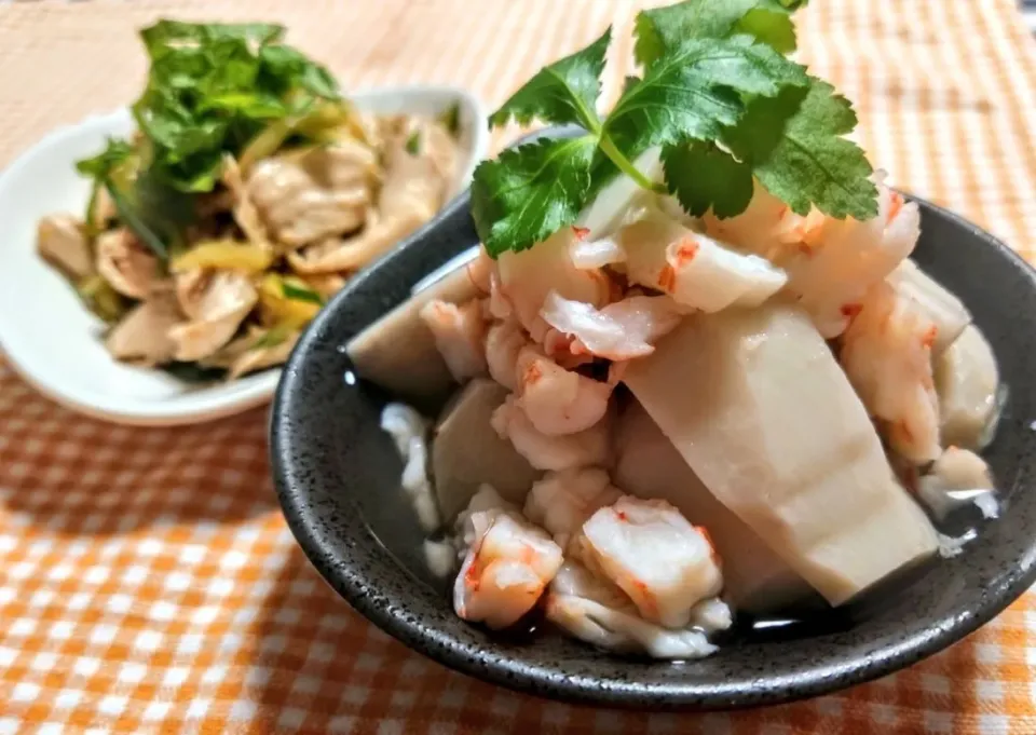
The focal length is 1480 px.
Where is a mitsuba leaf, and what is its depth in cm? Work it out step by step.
Location: (697, 92)
Edges: (604, 133), (784, 57)
Size in pixels = √((784 − 604)² + (133 − 57)²) = 195 px
Physical size ≈ 2.8 cm
Depth = focal length × physical size ÷ size in pixels = 1480 × 2.8 ÷ 195 = 21.3 cm
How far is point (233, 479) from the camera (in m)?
0.29
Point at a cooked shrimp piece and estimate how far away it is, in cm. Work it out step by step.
Location: (895, 370)
Edges: (873, 288), (921, 463)
Size in pixels = √((921 − 873)² + (463 − 288)²) = 181 px
Physical size ≈ 2.7 cm
Depth = focal length × physical size ÷ size in pixels = 1480 × 2.7 ÷ 181 = 22.1 cm
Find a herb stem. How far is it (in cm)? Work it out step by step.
Location: (627, 165)
Edges: (600, 140), (665, 192)
Size in pixels = √((665 − 600)² + (192 − 140)²) = 83 px
Physical size ≈ 1.2 cm
Depth = focal length × physical size ÷ size in pixels = 1480 × 1.2 ÷ 83 = 21.4 cm
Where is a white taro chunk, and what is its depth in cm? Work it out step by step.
Location: (777, 450)
Edges: (680, 327), (894, 571)
Size in pixels = √((894 − 680)² + (571 − 327)²) = 325 px
Physical size ≈ 4.6 cm
Depth = focal length × physical size ÷ size in pixels = 1480 × 4.6 ÷ 325 = 20.9 cm
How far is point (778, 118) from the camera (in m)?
0.22
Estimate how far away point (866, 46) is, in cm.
42.2
